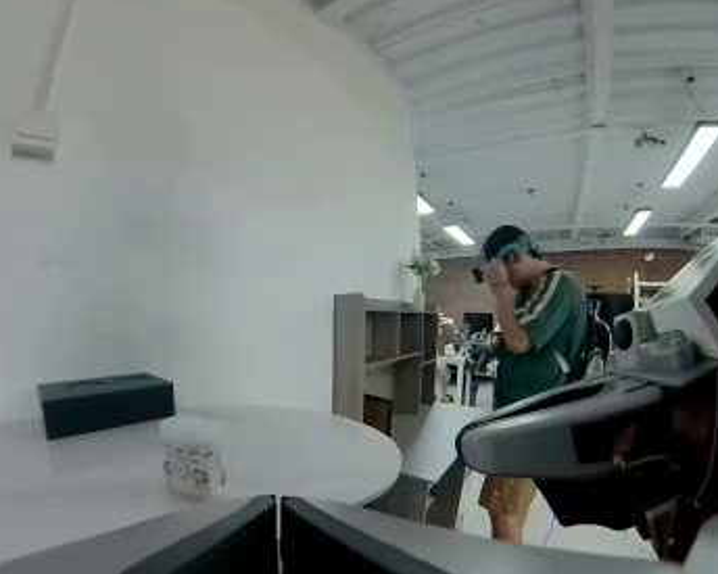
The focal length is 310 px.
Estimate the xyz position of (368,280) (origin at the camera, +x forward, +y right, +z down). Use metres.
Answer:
(1.466, 0.044, -0.029)

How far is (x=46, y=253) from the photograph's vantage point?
0.417 metres

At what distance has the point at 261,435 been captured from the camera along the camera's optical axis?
1.481 ft

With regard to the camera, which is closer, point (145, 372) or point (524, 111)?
point (145, 372)

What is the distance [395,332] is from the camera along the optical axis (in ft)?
4.553

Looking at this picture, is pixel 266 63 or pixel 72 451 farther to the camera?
pixel 266 63

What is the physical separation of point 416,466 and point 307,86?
1.470 meters

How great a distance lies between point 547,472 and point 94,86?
3.045ft

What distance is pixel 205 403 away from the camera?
696mm

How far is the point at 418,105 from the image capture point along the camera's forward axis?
102.04 inches

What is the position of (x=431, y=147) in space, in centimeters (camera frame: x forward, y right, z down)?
(325.6, 76.1, -142.8)

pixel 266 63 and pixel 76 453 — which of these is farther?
pixel 266 63

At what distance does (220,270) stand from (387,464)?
0.633 meters

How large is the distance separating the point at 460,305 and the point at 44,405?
15.674 feet

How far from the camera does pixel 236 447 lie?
15.47 inches

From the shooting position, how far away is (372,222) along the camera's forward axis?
60.46 inches

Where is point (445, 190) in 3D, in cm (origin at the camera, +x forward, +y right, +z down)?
(429.9, 116.3, -127.9)

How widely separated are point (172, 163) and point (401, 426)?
1.355 metres

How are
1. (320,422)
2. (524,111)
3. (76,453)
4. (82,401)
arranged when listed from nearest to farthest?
(76,453), (82,401), (320,422), (524,111)

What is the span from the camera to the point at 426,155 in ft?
11.237

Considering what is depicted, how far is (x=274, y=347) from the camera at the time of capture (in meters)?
0.930

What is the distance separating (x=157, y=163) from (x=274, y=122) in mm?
484

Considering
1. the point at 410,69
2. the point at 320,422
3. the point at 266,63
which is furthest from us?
the point at 410,69
